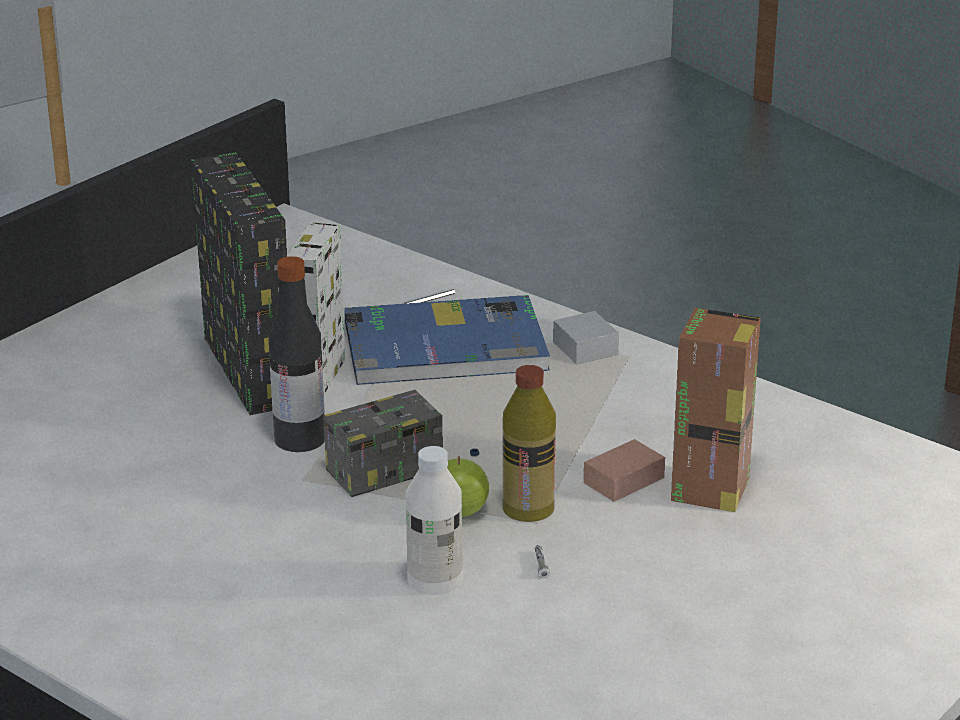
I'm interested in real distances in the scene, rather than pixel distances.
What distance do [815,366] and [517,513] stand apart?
2.205 meters

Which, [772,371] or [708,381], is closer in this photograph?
[708,381]

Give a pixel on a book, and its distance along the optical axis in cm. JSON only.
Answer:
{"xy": [444, 339], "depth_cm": 263.2}

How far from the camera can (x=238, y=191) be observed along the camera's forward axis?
2.475 metres

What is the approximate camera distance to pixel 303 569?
88.19 inches

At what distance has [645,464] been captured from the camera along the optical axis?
7.756 ft

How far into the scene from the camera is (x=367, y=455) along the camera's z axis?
7.687 feet

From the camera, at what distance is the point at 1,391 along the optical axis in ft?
8.424

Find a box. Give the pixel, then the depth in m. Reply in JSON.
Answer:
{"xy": [238, 272], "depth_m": 2.430}

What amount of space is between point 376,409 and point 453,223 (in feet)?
8.724

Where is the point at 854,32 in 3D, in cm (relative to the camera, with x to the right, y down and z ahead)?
(93.7, -81.9, 528.5)

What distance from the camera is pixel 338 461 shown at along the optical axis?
93.16 inches

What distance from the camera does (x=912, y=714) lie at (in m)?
2.027

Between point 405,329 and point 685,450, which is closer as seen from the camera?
point 685,450

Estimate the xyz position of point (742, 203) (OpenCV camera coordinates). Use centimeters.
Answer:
(63.4, -37.8, 510.4)

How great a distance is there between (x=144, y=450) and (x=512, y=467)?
0.454 meters

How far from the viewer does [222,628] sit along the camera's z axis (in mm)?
2150

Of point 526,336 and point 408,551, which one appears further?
point 526,336

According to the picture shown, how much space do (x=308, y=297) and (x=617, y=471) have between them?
1.403ft
